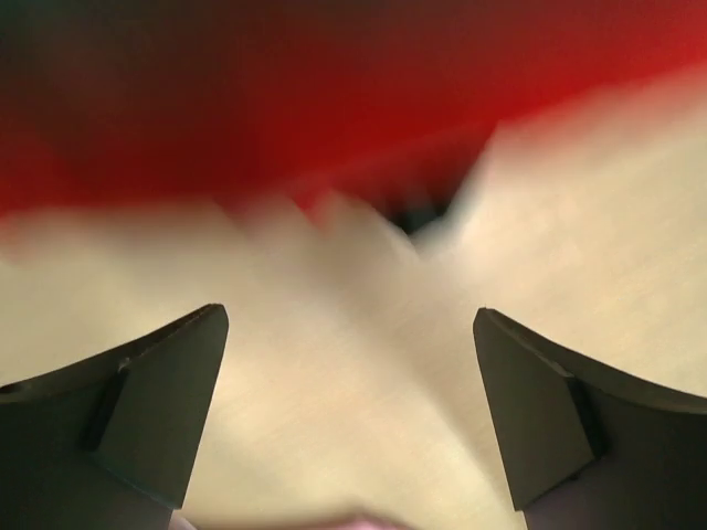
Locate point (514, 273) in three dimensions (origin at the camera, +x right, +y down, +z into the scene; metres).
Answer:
(0.080, 0.004, 0.219)

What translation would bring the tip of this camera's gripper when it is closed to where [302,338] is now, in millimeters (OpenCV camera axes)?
(-23, 18, 61)

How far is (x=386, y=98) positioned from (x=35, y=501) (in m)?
0.161

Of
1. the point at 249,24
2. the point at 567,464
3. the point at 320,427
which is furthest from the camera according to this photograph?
the point at 320,427

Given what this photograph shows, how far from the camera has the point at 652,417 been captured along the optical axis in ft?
0.198

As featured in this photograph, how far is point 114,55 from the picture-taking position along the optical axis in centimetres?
15.1

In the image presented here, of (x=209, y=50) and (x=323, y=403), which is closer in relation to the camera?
(x=209, y=50)

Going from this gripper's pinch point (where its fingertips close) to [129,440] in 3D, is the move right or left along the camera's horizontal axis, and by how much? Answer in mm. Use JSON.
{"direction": "left", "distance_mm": 43}

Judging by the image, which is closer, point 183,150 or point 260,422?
point 183,150

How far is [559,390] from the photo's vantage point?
8.7 cm

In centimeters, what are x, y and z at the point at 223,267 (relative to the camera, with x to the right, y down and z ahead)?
(-5.8, 0.1, 18.9)

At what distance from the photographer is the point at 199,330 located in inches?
4.91

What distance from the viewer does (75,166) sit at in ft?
0.533

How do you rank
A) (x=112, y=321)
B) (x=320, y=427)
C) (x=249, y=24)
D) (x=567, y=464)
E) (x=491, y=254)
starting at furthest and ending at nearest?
1. (x=320, y=427)
2. (x=491, y=254)
3. (x=112, y=321)
4. (x=249, y=24)
5. (x=567, y=464)

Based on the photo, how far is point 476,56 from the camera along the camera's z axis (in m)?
0.174

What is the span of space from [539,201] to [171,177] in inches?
6.47

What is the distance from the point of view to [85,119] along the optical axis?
157mm

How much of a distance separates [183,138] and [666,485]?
17.2 centimetres

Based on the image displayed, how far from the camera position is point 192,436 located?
0.120 m

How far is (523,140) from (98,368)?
182 mm

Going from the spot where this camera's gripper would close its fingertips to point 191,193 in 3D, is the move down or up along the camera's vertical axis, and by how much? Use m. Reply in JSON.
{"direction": "up", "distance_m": 0.047}

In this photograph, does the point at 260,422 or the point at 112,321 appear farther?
the point at 260,422

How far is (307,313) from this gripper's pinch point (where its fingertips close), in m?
0.060

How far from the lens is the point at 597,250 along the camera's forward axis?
0.731ft

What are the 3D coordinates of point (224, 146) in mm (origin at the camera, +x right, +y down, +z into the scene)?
(-51, -46, 170)

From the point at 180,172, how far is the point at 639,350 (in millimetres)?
269

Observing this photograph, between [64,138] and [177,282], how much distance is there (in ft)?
0.225
